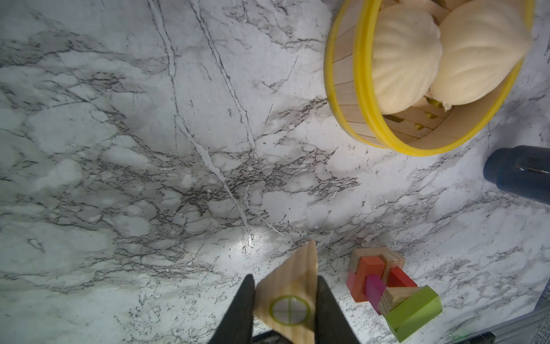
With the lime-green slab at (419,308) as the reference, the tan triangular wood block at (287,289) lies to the left in the picture.
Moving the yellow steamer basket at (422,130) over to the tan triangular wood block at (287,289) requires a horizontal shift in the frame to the left.
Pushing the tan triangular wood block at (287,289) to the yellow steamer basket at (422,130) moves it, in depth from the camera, farther
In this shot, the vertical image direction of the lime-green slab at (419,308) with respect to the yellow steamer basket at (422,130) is down.
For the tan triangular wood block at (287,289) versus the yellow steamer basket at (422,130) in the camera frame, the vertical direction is down.
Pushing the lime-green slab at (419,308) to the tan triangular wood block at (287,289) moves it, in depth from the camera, closer
